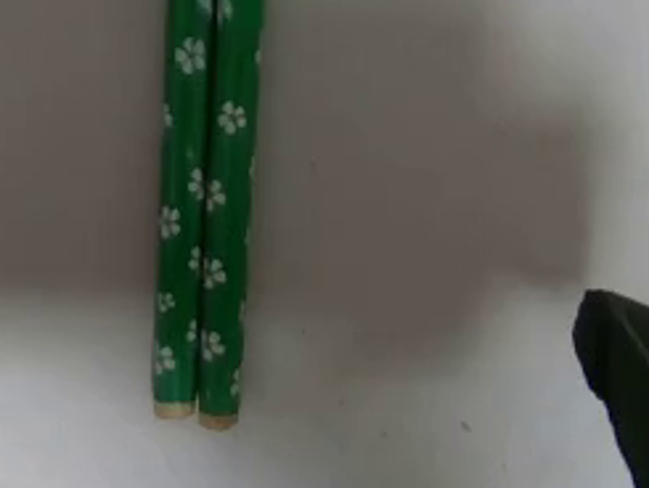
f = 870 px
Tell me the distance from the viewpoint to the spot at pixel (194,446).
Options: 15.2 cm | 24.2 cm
15.2 cm
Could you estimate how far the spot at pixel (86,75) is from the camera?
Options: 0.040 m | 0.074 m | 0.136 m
0.136 m
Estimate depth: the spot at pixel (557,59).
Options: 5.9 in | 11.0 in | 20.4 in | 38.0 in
5.9 in
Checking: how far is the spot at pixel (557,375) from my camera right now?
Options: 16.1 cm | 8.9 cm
16.1 cm
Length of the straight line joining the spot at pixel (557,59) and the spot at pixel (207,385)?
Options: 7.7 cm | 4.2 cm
7.7 cm
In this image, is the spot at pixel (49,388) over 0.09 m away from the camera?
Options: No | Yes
Yes
